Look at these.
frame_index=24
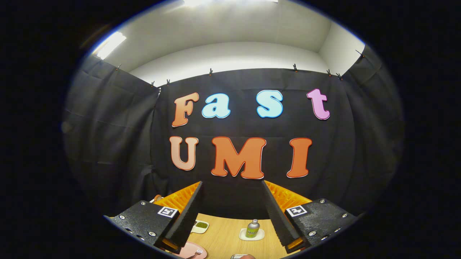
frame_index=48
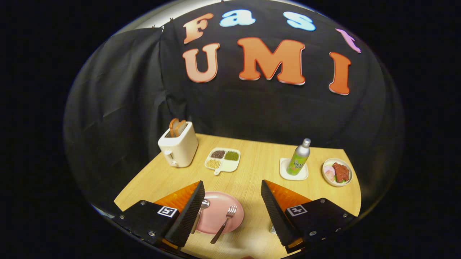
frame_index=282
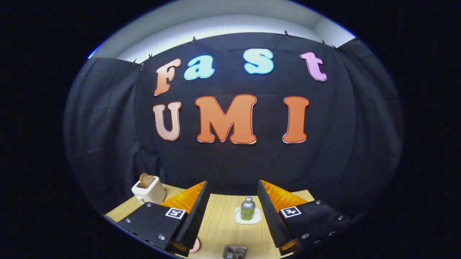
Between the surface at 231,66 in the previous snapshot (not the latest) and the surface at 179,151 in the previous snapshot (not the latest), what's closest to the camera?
surface at 179,151 in the previous snapshot (not the latest)
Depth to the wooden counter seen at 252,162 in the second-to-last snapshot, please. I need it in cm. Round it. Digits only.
54
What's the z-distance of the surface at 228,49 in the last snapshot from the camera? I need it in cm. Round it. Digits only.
54
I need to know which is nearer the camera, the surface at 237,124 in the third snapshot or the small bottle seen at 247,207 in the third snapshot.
small bottle seen at 247,207 in the third snapshot
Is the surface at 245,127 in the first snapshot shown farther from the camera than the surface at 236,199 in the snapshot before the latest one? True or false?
True
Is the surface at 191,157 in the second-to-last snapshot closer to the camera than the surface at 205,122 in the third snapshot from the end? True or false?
True
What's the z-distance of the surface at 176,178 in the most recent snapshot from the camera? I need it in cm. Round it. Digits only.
83
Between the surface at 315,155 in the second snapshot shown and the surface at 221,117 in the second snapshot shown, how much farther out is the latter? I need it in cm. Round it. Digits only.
24
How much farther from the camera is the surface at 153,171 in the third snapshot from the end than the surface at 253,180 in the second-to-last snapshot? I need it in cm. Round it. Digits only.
39
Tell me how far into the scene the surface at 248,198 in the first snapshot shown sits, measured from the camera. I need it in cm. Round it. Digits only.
65
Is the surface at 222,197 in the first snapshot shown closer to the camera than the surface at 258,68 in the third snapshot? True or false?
False
